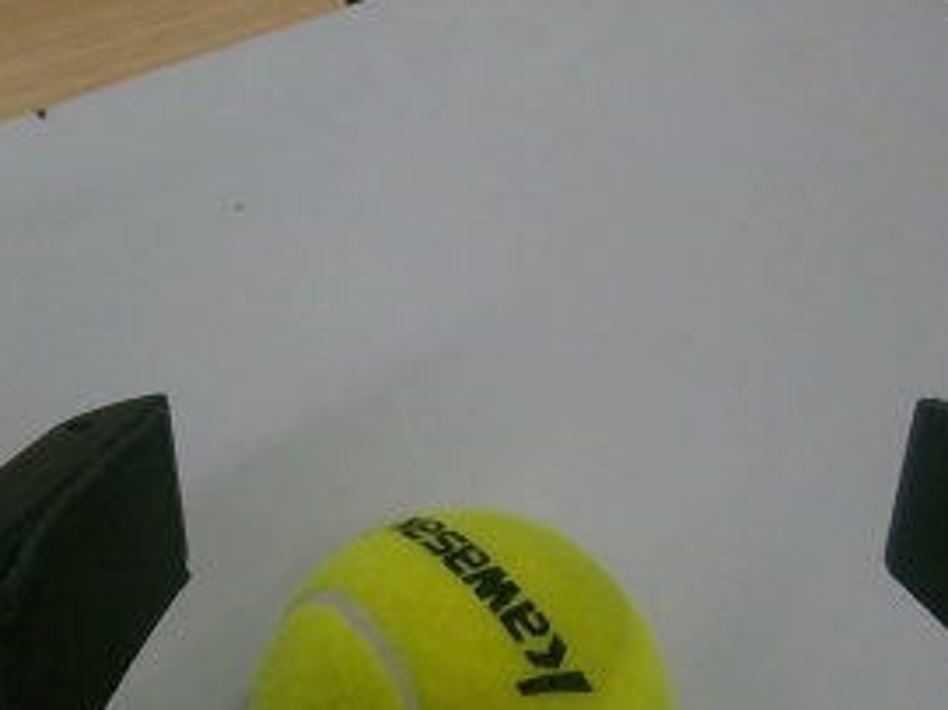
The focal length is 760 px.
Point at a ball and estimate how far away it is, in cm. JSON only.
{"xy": [467, 683], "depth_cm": 9.7}
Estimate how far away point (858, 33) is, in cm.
32.4
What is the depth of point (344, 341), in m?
0.188
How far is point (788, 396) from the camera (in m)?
0.218
